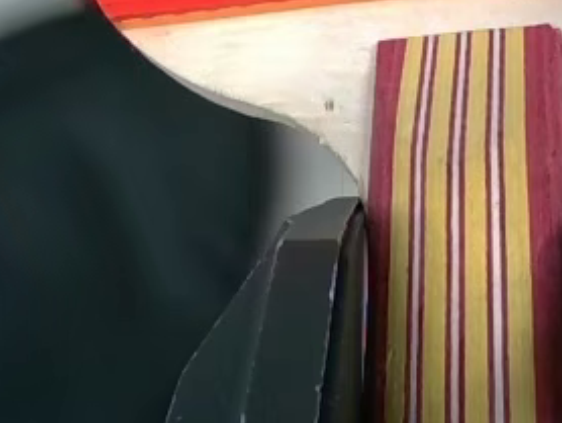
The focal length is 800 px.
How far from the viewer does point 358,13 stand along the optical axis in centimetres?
10.9

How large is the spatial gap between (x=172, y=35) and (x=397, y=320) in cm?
5.6

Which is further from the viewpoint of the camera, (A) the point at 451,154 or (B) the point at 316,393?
(A) the point at 451,154

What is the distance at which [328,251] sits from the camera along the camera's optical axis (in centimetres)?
8.0

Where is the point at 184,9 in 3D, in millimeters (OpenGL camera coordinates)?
(-14, 30, -118)

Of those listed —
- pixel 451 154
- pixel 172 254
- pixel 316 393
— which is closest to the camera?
pixel 316 393

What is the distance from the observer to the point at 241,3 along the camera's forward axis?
0.378 feet

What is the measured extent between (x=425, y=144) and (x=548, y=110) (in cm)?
1.5

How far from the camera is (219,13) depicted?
4.57 inches

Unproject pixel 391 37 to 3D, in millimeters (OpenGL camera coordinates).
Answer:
(15, 24, -106)

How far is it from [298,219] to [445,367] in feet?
0.08

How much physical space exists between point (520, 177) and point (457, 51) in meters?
0.02

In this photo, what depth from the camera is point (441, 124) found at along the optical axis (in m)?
0.09

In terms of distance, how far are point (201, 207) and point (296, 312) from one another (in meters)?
0.17

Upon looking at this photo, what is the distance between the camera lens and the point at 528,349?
0.266 ft

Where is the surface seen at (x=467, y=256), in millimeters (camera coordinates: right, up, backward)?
(20, -5, -86)

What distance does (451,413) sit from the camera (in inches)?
3.16

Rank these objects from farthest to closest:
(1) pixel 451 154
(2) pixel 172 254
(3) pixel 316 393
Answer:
(2) pixel 172 254, (1) pixel 451 154, (3) pixel 316 393

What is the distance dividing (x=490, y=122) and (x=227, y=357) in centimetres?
4.4

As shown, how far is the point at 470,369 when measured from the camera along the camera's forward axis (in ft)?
0.27

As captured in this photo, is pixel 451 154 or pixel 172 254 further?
pixel 172 254

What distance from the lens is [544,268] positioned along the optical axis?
0.08 meters
